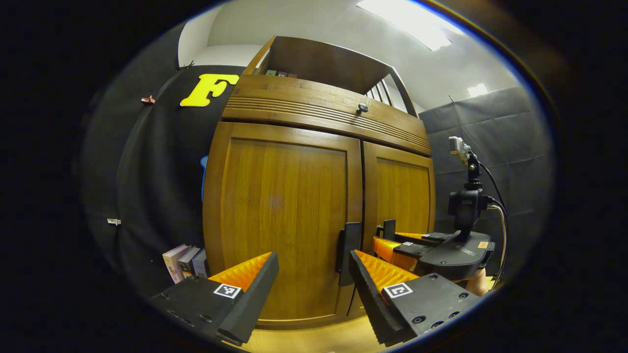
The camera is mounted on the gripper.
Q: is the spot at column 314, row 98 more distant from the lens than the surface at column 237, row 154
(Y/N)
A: Y
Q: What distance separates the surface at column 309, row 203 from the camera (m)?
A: 0.257 metres
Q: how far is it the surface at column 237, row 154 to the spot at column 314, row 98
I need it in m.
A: 0.204 metres
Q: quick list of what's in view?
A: A brown cabinet, a yellow letter F, black curtain-like backdrops, some books or boxes on the left, two grippers with orange on the fingers, a small camera-like device on a mount, and ceiling lights.
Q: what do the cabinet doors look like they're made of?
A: Wood, or a wood-look finish
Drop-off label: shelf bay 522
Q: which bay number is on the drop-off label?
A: The label says shelf bay 522.
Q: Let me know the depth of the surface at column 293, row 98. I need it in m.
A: 0.278 metres
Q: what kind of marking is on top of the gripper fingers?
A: Black and white square fiducial-style tags
